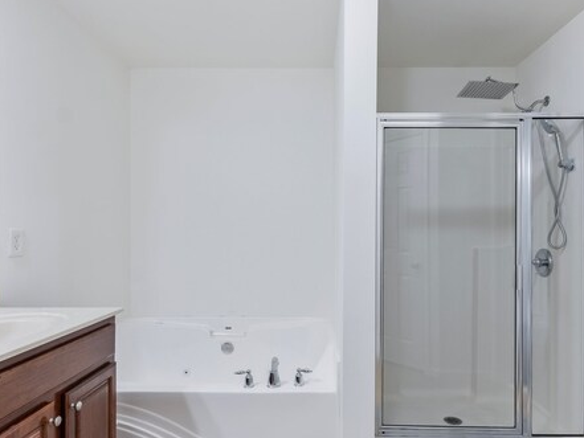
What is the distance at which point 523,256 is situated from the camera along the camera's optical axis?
89.0 inches

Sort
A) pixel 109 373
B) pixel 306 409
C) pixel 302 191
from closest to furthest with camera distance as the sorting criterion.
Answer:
1. pixel 109 373
2. pixel 306 409
3. pixel 302 191

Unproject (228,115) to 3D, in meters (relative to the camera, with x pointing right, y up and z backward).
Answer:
(-0.48, 0.78, -3.23)

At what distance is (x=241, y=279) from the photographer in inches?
126

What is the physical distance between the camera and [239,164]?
10.6ft

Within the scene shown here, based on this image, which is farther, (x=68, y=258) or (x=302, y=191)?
(x=302, y=191)

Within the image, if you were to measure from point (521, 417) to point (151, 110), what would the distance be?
125 inches

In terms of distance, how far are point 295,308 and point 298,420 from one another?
115 cm

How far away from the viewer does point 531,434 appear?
2.18m

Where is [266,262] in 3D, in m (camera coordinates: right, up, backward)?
(-0.18, -0.33, -3.19)

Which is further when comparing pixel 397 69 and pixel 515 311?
pixel 397 69

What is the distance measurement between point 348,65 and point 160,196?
6.17 ft

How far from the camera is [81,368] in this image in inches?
59.6

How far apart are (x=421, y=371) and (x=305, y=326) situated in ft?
3.03

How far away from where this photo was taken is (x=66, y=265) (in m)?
2.44

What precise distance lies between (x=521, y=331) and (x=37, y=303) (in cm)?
255

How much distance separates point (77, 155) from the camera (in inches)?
101

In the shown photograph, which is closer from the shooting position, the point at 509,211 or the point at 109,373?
the point at 109,373

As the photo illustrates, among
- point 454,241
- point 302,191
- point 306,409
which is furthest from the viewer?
point 302,191

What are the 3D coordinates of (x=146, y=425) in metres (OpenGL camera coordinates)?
(-0.71, -1.02, -2.09)

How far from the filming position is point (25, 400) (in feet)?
4.08

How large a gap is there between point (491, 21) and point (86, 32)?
247 centimetres

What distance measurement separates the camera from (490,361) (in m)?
2.33
